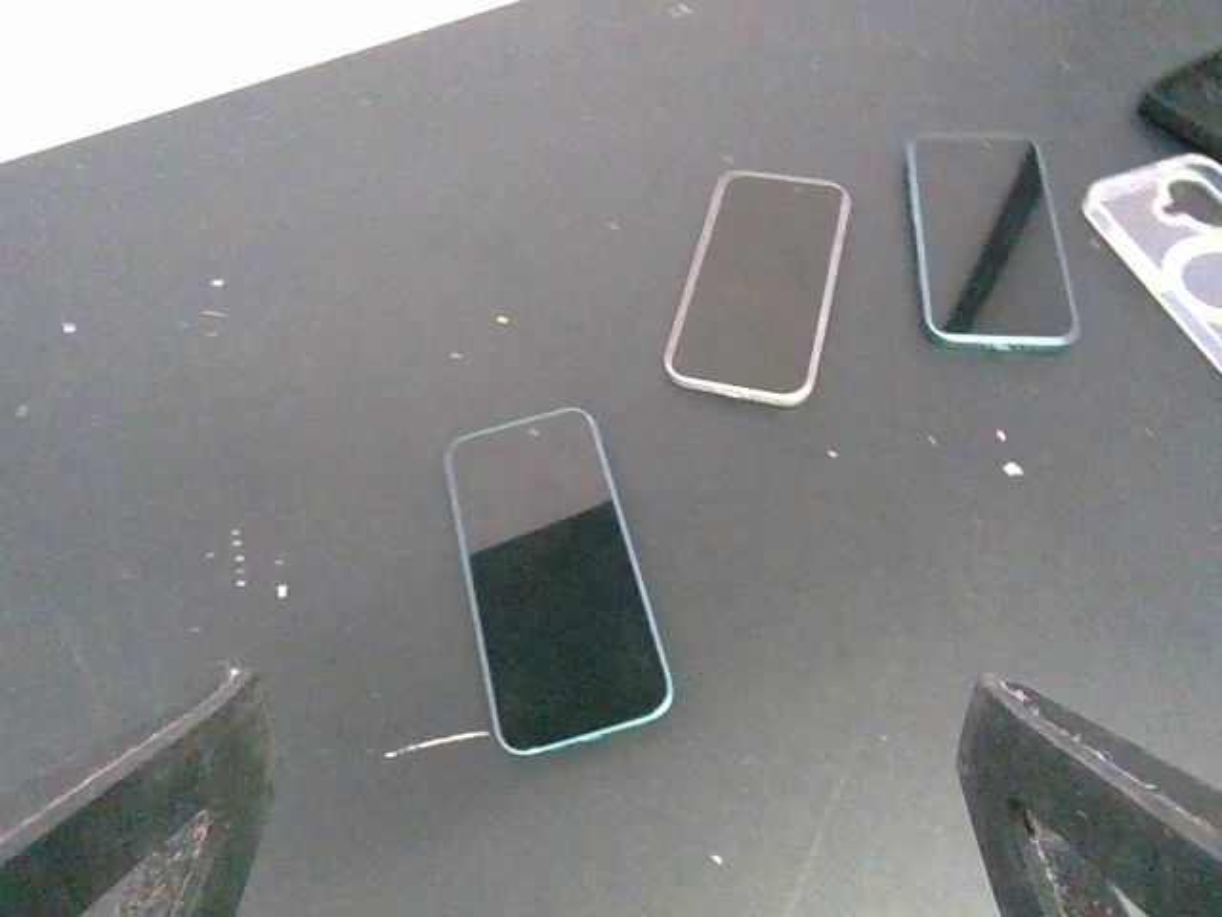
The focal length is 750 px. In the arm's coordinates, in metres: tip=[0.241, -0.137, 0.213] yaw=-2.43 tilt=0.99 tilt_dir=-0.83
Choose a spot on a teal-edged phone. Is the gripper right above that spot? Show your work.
Teal-edged phone: pixel (554, 581)
Where the gripper would land: (647, 846)
Error right in the picture ≈ -0.038 m
Error up in the picture ≈ 0.103 m
Picture right, in the arm's axes = (cos(yaw), sin(yaw)) = (cos(-2.43), sin(-2.43)) = (-0.757, -0.653)
Picture up, in the arm's axes = (-sin(yaw), cos(yaw)) = (0.653, -0.757)
Move = error right × picture right + error up × picture up = -0.038 × (-0.757, -0.653) + 0.103 × (0.653, -0.757) = (0.096, -0.053) m
Goal = tip + move = (0.241, -0.137) + (0.096, -0.053) = (0.337, -0.190) m
Length of the move = √(0.096² + (-0.053)²) = 0.110 m
Lined up (within 0.02 m)? 0.110 ≥ 0.02, so no
